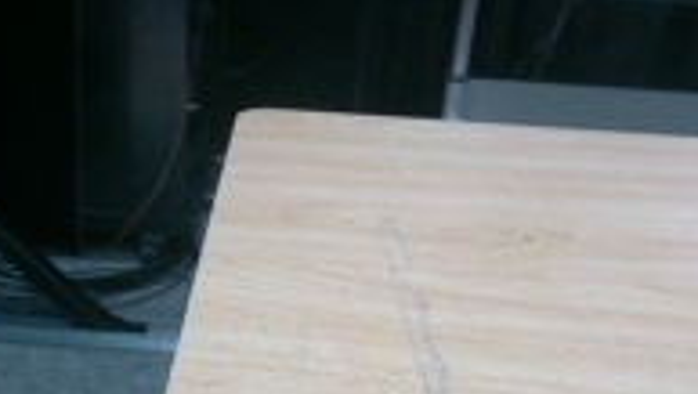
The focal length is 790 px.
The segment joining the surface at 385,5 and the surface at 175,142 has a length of 43.6 centimeters.
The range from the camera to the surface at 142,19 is 111.5 centimeters.
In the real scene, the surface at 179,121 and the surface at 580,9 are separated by 70.0 centimeters, point to point.
